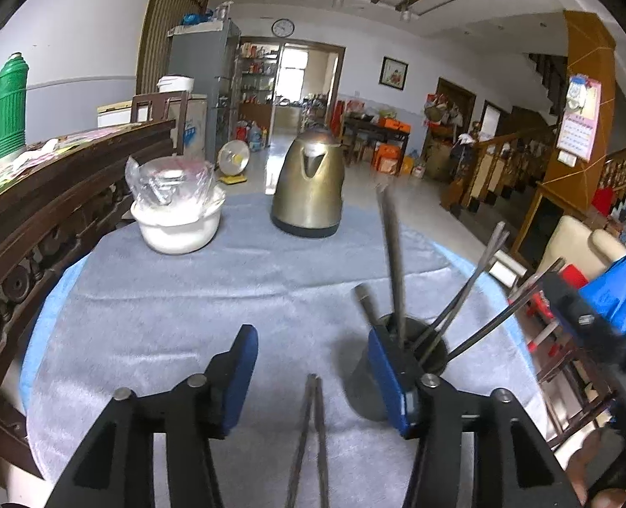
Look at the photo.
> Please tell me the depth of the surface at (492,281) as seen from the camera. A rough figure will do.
19 in
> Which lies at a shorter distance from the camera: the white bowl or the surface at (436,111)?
the white bowl
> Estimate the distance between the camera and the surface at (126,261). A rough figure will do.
15 in
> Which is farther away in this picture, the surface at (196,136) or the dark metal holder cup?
the surface at (196,136)
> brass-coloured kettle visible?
yep
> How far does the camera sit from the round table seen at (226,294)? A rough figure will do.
15 in
